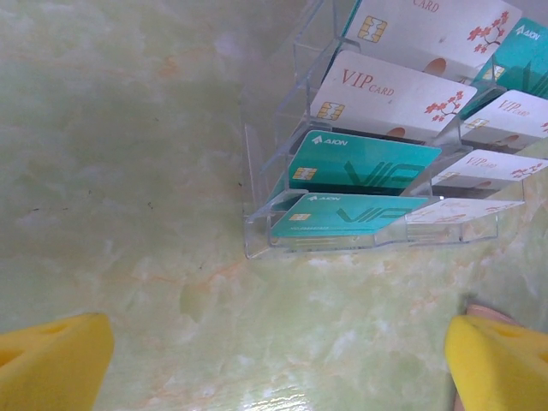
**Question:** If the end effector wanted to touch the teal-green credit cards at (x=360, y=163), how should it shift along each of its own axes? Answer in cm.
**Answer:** 4.1 cm right, 0.8 cm up and 9.2 cm forward

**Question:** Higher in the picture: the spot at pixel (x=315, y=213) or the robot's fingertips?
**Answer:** the spot at pixel (x=315, y=213)

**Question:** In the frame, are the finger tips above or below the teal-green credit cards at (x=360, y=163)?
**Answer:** below

